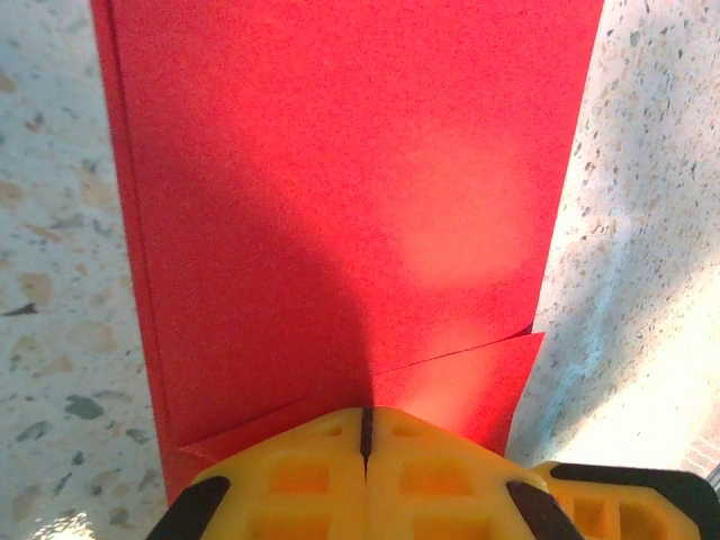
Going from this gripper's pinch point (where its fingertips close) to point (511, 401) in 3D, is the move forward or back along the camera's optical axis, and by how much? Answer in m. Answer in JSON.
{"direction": "forward", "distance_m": 0.034}

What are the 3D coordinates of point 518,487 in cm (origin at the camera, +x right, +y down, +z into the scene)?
(2.2, 3.1, 6.1)

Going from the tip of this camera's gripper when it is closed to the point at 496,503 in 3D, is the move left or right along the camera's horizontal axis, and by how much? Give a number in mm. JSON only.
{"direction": "right", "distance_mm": 17}

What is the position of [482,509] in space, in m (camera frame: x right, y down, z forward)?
(0.016, 0.032, 0.057)

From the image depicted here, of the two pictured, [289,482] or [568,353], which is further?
[568,353]

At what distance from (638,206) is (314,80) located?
122 millimetres

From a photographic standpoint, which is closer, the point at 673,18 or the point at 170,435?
the point at 170,435

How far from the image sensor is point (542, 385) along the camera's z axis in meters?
0.140

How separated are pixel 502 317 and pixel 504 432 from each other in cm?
4.3

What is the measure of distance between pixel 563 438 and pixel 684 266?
0.090 metres

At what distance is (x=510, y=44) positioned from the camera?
82 mm

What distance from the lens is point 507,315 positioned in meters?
0.113

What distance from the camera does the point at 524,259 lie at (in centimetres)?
10.9

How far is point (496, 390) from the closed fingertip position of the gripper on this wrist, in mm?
46

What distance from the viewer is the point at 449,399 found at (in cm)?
10.9

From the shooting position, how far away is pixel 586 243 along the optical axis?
0.126 metres

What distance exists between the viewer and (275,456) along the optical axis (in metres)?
0.070

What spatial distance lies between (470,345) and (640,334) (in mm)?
114

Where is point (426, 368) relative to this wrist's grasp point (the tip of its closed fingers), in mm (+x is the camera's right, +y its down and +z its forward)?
(14, -12, 7)

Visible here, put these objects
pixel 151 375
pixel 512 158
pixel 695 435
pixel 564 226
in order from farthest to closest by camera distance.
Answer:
pixel 695 435 → pixel 564 226 → pixel 512 158 → pixel 151 375

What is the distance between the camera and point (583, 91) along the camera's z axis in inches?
3.98

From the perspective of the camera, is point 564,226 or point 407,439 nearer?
point 407,439

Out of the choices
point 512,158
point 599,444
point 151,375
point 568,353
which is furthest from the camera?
point 599,444

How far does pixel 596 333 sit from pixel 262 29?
14.5 centimetres

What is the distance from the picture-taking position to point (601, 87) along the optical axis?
0.105 metres

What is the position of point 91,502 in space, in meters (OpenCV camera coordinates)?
(-0.040, 0.035, 0.064)

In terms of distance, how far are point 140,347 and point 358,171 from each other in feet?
0.139
